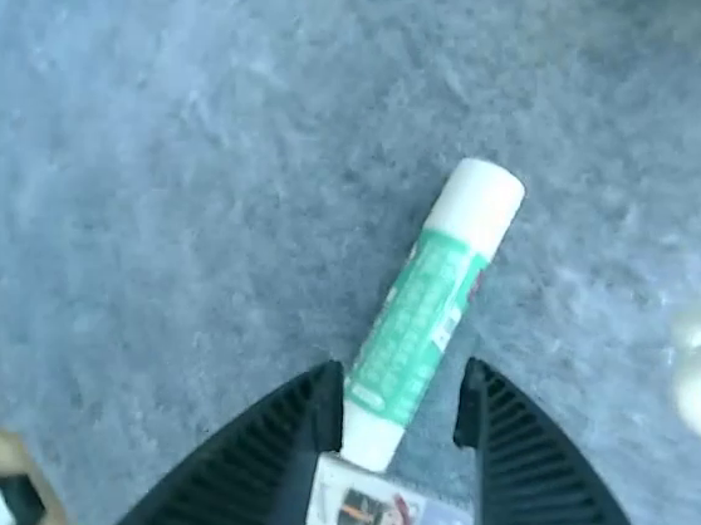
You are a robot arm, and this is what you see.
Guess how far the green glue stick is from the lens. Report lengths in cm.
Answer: ~13.7 centimeters.
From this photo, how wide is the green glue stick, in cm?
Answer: ~1.9 centimeters.
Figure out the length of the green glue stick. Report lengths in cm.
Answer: ~8.2 centimeters.
